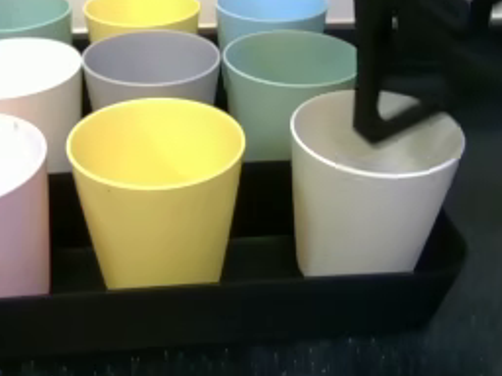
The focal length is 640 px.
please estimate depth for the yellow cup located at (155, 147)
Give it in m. ~0.30 m
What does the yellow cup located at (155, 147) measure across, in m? ~0.06 m
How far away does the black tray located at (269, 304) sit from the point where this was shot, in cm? ~28 cm
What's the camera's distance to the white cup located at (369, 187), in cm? ~26 cm
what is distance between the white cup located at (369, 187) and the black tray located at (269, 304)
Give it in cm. ~7 cm
